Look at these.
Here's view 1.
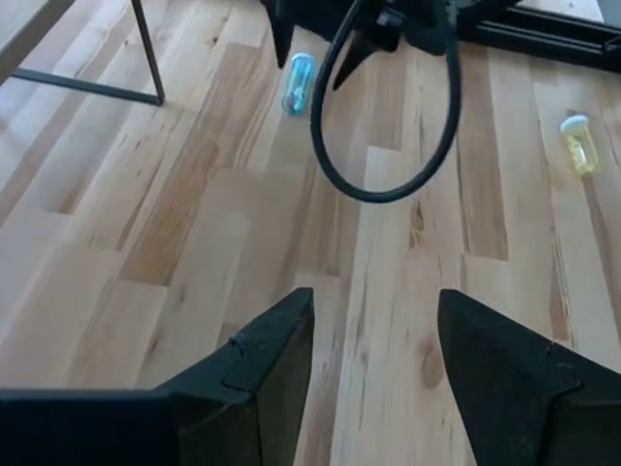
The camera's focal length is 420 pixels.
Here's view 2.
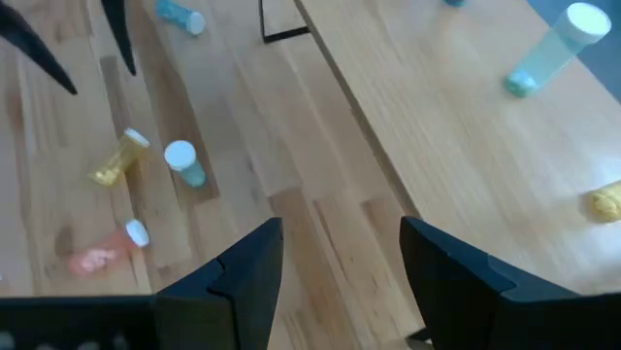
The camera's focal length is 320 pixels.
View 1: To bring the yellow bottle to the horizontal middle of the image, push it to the left.
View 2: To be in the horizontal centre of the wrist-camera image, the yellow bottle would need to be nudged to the right.
